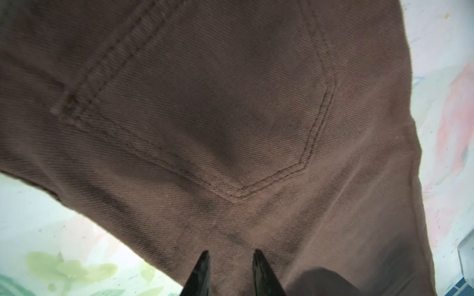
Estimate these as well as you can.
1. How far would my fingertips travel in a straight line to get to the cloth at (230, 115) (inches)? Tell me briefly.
Estimated at 3.0 inches.
